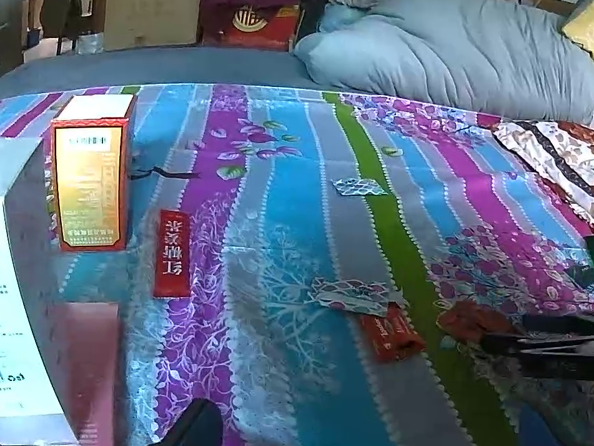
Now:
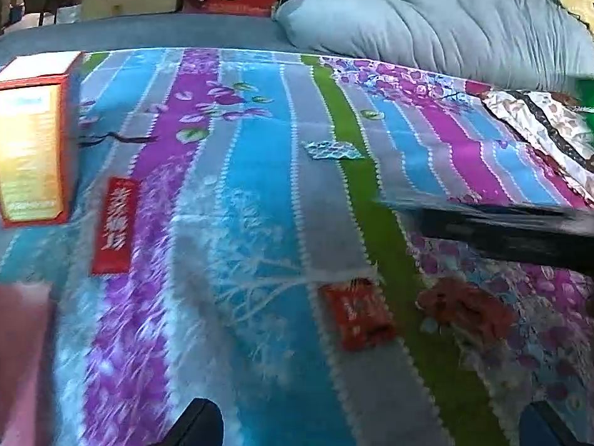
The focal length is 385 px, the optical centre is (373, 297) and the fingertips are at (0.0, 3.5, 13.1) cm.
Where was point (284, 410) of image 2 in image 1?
[330, 409]
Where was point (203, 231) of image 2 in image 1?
[251, 260]
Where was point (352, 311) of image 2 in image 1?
[383, 329]
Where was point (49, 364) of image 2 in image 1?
[122, 372]
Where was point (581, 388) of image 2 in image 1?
[580, 396]
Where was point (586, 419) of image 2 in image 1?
[587, 421]
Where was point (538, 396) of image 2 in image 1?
[542, 402]
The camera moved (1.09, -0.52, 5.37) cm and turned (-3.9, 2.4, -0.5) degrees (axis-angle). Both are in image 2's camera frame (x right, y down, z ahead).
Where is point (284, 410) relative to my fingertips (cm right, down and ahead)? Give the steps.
Same point in image 1: (330, 409)
Lens distortion: too large to triangulate
Depth by eye ~ 22.6 cm
Right of the camera ~ -5.5 cm
Down from the camera ~ 6.9 cm
From the fingertips = (right, down, depth) - fingertips = (-5.5, 6.9, 22.6) - (0.0, 3.5, 13.1) = (-5.5, 3.4, 9.5) cm
Between the fingers? no
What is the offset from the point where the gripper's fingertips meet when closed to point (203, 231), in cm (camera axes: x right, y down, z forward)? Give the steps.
Same point in image 1: (251, 260)
Lens distortion: too large to triangulate
Depth by eye ~ 30.4 cm
Right of the camera ~ -14.6 cm
Down from the camera ~ -5.7 cm
From the fingertips = (right, down, depth) - fingertips = (-14.6, -5.7, 30.4) - (0.0, 3.5, 13.1) = (-14.6, -9.2, 17.3) cm
Between the fingers? no
